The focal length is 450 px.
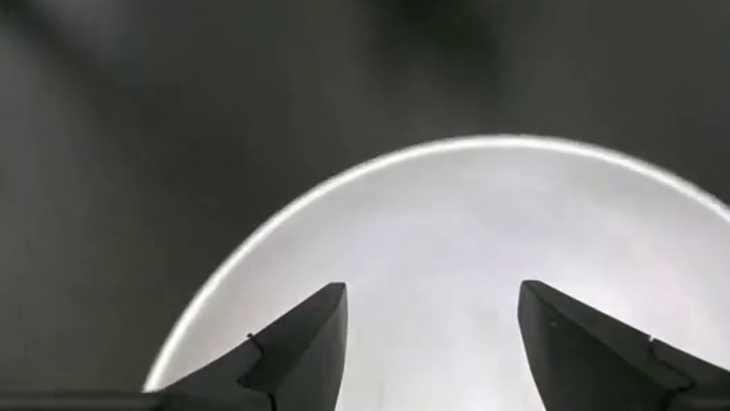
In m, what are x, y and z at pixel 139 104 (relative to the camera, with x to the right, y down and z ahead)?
(-0.136, -0.061, 0.281)

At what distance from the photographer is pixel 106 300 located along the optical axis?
0.25 meters

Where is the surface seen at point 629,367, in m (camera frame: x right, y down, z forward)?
(0.039, 0.024, 0.063)

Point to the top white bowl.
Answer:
[500,235]

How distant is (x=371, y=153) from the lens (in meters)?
0.25

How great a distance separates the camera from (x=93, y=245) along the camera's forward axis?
26.2 centimetres

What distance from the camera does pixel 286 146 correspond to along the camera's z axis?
0.845ft

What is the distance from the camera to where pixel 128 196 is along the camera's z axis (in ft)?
0.87

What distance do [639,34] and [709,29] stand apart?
3.6 cm

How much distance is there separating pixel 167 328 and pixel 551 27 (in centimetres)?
26.6

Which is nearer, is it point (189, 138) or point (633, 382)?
point (633, 382)

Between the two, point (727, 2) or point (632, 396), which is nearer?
point (632, 396)

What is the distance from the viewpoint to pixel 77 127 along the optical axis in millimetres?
284

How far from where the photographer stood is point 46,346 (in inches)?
9.87

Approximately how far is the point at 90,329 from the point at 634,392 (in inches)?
10.57

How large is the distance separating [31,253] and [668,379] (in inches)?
12.34

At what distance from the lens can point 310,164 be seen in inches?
9.93

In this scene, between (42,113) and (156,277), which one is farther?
(42,113)
